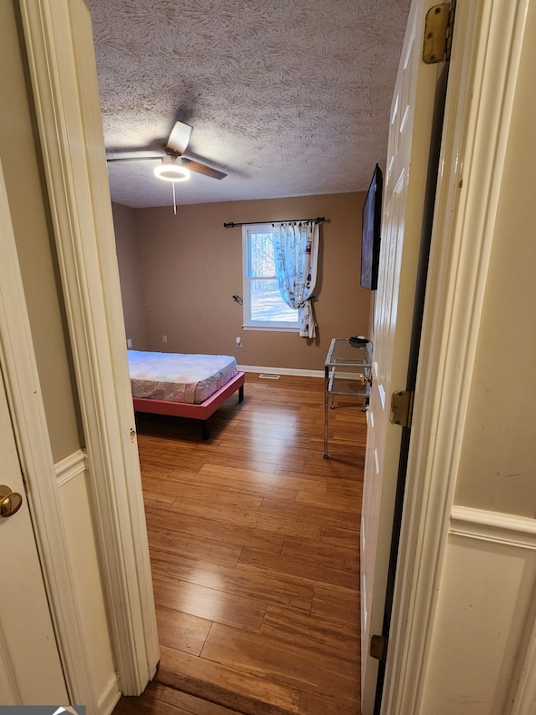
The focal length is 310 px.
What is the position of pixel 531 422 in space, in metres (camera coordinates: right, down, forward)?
(0.54, 0.13, 0.65)

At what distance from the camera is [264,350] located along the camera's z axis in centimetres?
481

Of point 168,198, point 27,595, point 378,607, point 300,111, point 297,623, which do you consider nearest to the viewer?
point 27,595

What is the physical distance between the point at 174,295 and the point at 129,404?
4286 mm

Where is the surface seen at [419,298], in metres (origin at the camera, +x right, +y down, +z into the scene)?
(0.37, -0.15, 0.78)

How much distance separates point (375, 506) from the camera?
3.59ft

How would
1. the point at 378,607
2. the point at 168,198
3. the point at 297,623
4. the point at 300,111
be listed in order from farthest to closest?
the point at 168,198 → the point at 300,111 → the point at 297,623 → the point at 378,607

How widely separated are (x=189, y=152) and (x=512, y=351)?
2.95m

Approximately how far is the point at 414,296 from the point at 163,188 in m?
3.86

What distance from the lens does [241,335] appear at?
15.9 feet

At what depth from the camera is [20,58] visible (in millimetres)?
686

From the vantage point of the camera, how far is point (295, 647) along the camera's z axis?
1.28 metres

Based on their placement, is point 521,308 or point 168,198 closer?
point 521,308

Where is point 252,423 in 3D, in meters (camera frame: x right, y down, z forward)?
(-0.17, 0.68, 3.20)

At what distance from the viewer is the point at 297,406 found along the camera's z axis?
3609 mm

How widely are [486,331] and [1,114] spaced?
112 centimetres

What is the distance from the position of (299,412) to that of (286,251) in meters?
2.25

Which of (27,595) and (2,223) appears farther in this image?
(27,595)

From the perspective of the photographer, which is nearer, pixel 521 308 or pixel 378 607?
pixel 521 308

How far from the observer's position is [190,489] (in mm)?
2210

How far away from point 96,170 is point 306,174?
3.00m

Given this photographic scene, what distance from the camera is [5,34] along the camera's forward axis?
66 centimetres

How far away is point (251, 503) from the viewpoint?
2079mm
